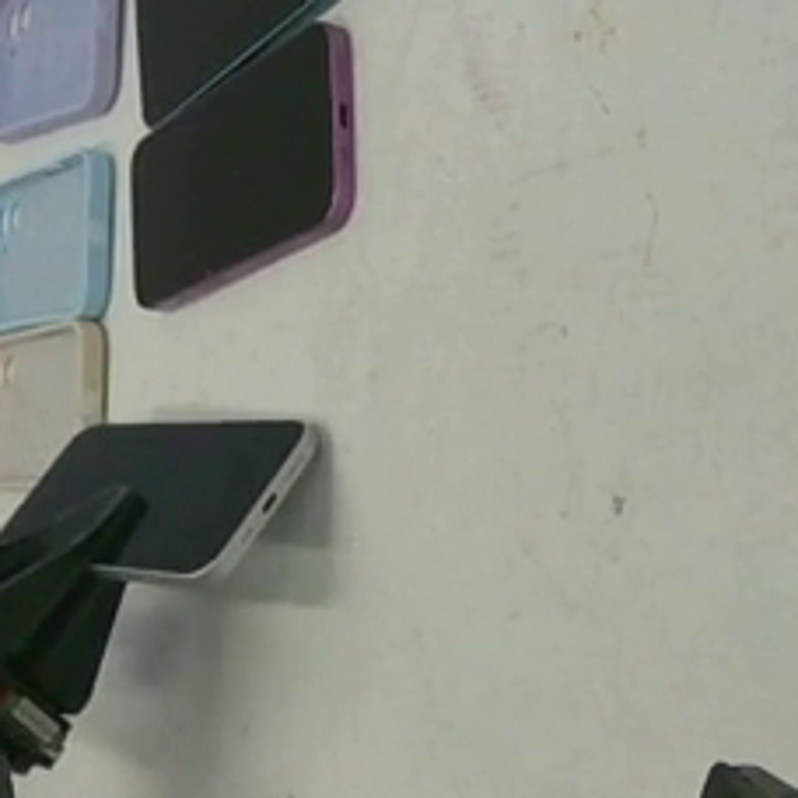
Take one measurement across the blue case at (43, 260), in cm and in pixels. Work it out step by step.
Physical size ≈ 7.5 cm
Edges: (43, 169), (43, 323)
Size in pixels = 323 - 169 = 154 px
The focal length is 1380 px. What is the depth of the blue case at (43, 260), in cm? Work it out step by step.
Depth = focal length · physical size / size in pixels = 1380 · 7.5 / 154 = 67.2 cm
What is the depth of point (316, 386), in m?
0.470
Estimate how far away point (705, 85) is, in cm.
32.9
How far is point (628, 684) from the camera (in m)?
0.352
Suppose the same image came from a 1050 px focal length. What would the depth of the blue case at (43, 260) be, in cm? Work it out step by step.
Depth = focal length · physical size / size in pixels = 1050 · 7.5 / 154 = 51.1 cm
